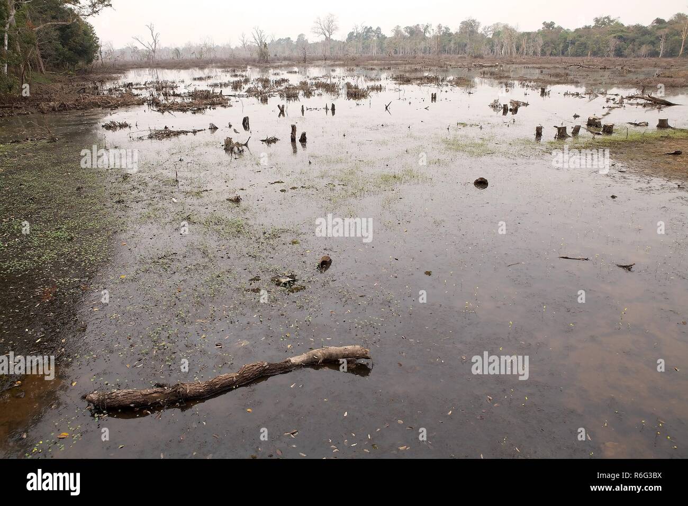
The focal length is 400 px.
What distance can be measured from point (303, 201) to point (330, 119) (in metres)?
16.4

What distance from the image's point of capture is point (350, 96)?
129 feet

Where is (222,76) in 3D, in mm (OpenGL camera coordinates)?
(-19350, 27997, -63531)

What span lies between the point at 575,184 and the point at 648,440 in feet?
39.3

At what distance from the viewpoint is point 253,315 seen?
8336 mm

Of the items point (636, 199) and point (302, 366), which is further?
point (636, 199)

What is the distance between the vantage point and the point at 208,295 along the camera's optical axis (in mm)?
8977

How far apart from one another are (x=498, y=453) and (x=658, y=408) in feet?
9.36

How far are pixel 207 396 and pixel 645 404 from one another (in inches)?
273

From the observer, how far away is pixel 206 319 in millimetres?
8195

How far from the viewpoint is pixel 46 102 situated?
32.2 meters

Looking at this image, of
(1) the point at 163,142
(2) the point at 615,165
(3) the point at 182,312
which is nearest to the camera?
(3) the point at 182,312

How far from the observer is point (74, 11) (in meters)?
41.8

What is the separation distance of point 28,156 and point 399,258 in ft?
62.4

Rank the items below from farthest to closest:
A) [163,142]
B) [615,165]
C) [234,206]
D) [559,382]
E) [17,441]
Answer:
[163,142], [615,165], [234,206], [559,382], [17,441]

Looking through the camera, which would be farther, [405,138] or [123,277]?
[405,138]

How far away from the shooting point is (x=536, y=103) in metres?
34.7

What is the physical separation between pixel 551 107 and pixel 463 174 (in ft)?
71.1

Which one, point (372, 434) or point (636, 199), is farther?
point (636, 199)

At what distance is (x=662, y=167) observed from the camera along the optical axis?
17156 mm

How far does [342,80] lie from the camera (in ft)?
178

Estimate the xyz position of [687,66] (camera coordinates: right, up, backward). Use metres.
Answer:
(55.95, 30.36, -65.19)

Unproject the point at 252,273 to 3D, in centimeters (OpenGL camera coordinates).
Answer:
(-224, -50, -984)
